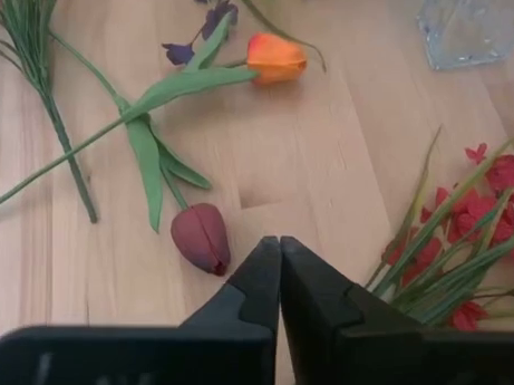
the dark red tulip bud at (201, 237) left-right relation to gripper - Left
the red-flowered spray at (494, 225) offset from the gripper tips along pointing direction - 9 cm
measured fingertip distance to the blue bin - Blue bin not found
